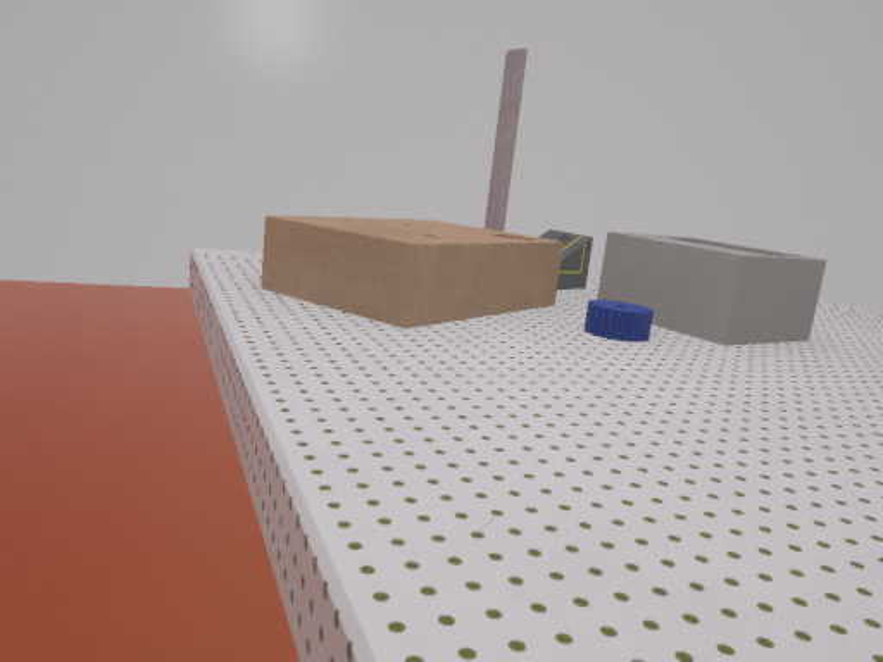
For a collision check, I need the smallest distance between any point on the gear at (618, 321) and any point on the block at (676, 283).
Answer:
3.2 cm
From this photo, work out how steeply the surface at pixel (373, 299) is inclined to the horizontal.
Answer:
90 degrees
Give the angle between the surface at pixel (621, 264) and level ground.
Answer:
90 degrees
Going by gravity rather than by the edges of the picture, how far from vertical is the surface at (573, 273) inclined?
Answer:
0 degrees
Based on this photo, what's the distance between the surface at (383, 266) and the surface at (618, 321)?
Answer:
11.9 cm
